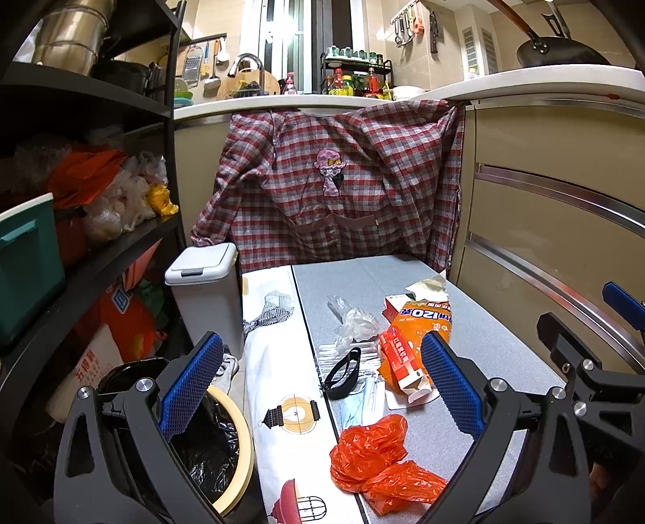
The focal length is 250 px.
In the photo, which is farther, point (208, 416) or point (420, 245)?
point (420, 245)

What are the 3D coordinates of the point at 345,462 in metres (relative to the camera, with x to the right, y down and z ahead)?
(0.021, 0.183, 0.172)

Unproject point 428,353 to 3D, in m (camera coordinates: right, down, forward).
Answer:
(0.048, 0.042, 0.101)

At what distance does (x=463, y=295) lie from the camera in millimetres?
524

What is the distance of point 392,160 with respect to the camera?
0.587 metres

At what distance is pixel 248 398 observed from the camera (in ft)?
1.078

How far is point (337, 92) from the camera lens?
1.031 m

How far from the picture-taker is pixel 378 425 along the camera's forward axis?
0.647 ft

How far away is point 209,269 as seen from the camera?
59.7 cm

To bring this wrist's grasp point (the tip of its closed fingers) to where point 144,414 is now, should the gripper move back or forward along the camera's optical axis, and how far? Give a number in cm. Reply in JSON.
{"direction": "back", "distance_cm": 8.2}

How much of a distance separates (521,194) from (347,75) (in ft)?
3.722

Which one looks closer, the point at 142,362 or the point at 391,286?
the point at 142,362

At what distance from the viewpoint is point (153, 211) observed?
663mm

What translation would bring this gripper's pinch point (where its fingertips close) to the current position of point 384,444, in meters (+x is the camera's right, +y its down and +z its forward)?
(0.056, 0.131, 0.045)

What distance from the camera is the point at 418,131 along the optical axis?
1.822 ft

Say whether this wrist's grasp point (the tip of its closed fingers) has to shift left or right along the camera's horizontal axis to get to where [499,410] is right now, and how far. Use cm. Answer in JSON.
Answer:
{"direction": "right", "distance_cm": 5.3}

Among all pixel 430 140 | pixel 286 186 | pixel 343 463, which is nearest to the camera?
pixel 343 463

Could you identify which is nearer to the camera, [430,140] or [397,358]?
[397,358]

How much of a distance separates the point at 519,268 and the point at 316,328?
43.0 centimetres

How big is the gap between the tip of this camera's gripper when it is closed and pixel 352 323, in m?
0.265

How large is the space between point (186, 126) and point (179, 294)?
0.542 meters

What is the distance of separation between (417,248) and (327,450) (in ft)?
2.002

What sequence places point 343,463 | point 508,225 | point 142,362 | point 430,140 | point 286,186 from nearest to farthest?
1. point 343,463
2. point 142,362
3. point 508,225
4. point 430,140
5. point 286,186

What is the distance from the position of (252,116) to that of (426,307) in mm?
738

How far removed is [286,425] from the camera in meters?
0.258

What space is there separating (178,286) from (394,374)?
22.57 inches

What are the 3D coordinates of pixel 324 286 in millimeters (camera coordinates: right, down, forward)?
(3, 57, 588)
